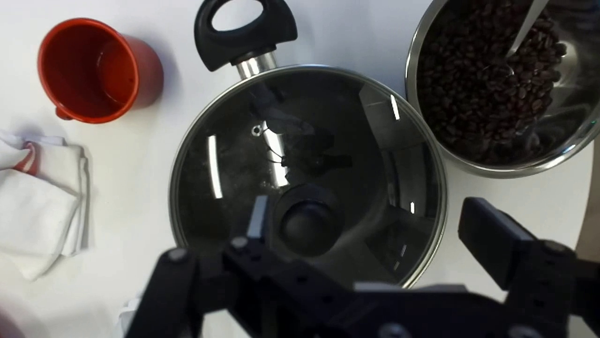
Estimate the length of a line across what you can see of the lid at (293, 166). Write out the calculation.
Real size ≈ 22.7 cm
Opposite edges: (182, 142), (445, 200)
Apparent size = sqrt((445 - 182)^2 + (200 - 142)^2) = 269 px
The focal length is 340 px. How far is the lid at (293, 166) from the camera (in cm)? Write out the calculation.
Depth = focal length * real size / apparent size = 340 * 22.7 / 269 = 28.7 cm
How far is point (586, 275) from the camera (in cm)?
11.1
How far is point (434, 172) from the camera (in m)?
0.29
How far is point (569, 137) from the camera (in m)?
0.34
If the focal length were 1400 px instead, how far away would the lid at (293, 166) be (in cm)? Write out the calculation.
Depth = focal length * real size / apparent size = 1400 * 22.7 / 269 = 118.1 cm
